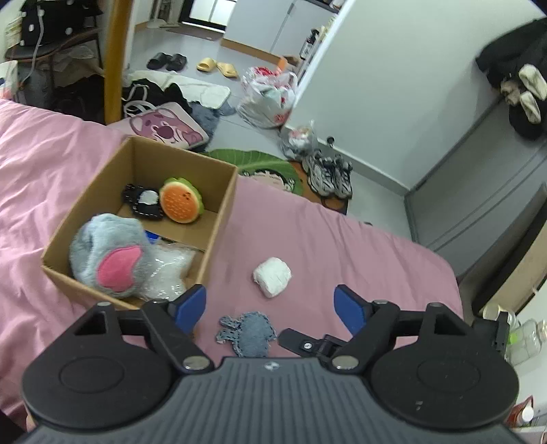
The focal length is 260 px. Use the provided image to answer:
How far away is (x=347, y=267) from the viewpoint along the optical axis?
1.263 ft

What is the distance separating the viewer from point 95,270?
0.565 feet

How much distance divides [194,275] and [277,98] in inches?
42.34

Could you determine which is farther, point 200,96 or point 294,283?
point 200,96

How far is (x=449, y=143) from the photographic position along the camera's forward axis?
1097 millimetres

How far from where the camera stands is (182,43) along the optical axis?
1677mm

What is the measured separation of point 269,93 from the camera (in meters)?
1.100

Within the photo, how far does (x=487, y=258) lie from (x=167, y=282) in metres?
0.692

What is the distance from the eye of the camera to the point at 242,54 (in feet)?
6.147

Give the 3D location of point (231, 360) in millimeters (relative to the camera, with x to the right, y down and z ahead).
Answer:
(-11, 35, 61)

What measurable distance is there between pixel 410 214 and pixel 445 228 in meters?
0.313

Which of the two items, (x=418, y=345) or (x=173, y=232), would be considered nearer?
(x=418, y=345)

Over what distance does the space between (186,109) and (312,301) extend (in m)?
1.138

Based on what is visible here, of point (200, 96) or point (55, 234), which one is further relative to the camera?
point (200, 96)

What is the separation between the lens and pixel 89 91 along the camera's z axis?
2.521 feet

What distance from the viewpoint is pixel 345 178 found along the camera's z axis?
3.781 ft

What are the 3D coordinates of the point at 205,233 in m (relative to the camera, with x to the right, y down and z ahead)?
(-0.084, 0.008, 0.322)

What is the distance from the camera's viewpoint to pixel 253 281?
0.321m

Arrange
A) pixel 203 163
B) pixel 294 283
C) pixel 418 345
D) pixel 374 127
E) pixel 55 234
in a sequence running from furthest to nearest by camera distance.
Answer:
pixel 374 127 > pixel 294 283 > pixel 203 163 > pixel 55 234 > pixel 418 345

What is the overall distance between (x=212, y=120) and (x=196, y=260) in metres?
1.057

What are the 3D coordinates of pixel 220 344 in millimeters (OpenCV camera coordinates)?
(-55, 129, 258)

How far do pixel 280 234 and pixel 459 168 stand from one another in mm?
1238

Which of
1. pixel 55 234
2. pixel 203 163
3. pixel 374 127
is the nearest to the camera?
pixel 55 234
